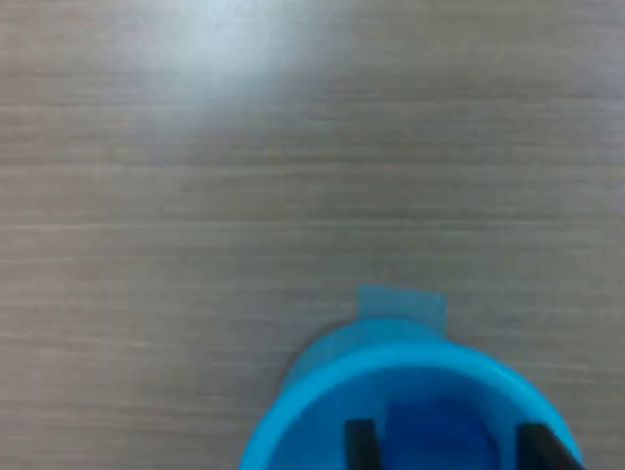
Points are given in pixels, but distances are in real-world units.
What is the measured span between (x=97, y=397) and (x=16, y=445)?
3.7cm

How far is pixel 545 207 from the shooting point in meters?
0.247

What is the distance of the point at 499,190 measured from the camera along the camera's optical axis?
0.246 m

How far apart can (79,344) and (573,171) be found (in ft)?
0.652

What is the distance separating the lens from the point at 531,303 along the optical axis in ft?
0.819

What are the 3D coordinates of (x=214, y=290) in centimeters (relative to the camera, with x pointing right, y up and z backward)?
(-3.8, -2.1, -24.9)

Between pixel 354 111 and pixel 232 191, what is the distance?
0.055m

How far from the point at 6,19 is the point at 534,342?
23.1 cm

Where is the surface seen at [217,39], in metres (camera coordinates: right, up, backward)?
(-0.035, 0.072, -0.241)

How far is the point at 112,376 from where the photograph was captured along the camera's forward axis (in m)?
0.251

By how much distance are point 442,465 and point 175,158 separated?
0.147 meters

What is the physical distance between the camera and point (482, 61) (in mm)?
242

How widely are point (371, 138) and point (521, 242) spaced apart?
0.070 meters

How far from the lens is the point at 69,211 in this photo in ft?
0.807

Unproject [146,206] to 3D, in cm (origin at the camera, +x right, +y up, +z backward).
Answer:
(-6.3, 1.1, -24.6)

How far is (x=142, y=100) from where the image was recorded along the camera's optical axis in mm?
243

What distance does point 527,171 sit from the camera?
24.6 centimetres

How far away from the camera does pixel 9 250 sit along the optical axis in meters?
0.247
